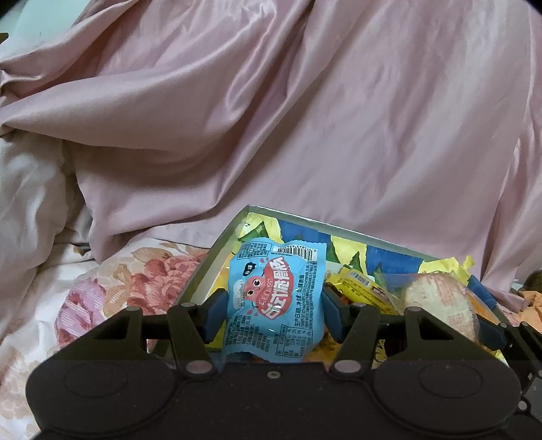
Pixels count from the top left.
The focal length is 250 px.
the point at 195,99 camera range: 8.3 inches
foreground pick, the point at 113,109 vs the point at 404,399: The point at 404,399
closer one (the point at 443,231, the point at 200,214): The point at 200,214
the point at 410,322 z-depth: 3.1 inches
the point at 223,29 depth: 9.3 inches
